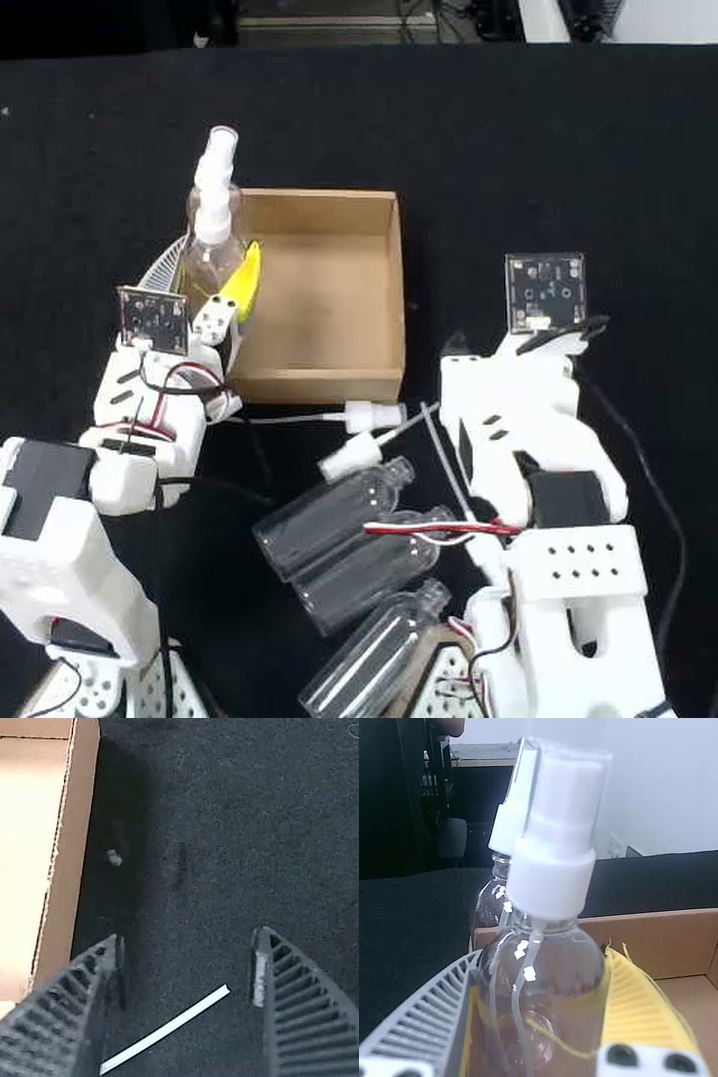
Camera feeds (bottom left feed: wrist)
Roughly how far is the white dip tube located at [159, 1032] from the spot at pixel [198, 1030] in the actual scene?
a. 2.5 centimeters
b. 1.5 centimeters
b
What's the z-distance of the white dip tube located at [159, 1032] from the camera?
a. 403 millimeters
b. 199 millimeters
b
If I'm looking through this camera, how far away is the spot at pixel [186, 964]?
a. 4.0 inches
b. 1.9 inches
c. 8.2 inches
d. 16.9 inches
c
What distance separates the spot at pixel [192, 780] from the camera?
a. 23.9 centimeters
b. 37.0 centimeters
a
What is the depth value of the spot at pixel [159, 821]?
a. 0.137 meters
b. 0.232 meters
b
